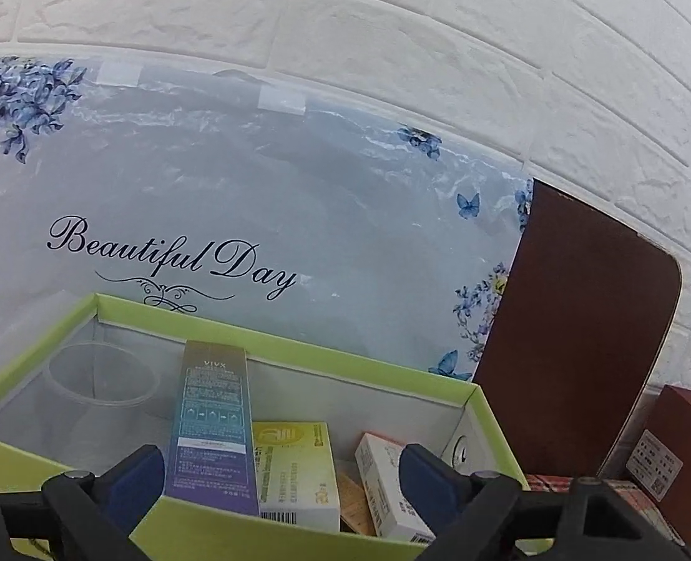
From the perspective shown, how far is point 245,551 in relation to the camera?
154mm

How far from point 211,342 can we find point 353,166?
0.147m

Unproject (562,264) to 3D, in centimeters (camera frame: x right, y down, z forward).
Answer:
(17.3, -1.7, 34.1)

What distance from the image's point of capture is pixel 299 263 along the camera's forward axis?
0.305 meters

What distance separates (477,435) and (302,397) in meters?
0.122

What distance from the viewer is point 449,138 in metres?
0.318

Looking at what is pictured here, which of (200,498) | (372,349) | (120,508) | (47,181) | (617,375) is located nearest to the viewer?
(120,508)

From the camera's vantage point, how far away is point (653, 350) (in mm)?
385

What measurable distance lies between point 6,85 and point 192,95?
0.446ft

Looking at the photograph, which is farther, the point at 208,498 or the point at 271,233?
the point at 271,233

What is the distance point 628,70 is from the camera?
326 millimetres

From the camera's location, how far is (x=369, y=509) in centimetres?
26.2

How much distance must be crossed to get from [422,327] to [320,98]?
0.569 feet

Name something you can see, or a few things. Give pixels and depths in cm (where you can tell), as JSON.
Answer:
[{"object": "yellow carton", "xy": [297, 477]}, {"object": "white carton", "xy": [390, 489]}, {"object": "tall purple carton", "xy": [212, 422], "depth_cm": 21.3}, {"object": "brown board", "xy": [593, 322], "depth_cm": 36.1}, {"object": "clear round tub", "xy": [99, 377]}, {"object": "open lime-green box", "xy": [224, 546], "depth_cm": 15.4}]

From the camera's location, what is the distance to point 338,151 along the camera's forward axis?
0.290 meters

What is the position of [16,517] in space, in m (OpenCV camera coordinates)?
(-0.065, 0.046, 0.067)

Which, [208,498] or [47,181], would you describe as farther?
[47,181]

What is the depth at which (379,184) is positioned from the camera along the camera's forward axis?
0.300 meters
